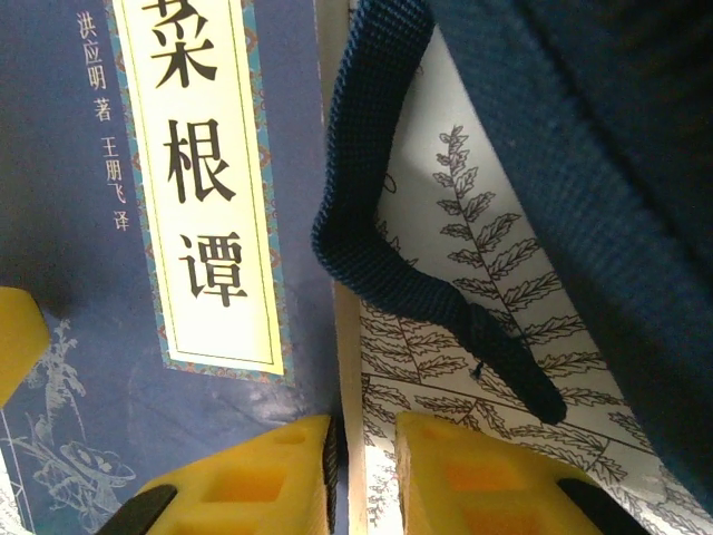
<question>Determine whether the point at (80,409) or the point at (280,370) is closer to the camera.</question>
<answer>the point at (280,370)</answer>
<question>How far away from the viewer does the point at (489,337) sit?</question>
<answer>81 millimeters</answer>
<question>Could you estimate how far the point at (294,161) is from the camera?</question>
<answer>80 millimeters</answer>
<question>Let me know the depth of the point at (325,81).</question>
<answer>75 millimeters</answer>
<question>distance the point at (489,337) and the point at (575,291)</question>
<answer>17 millimeters</answer>
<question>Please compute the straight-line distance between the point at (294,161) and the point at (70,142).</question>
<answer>57 millimeters</answer>
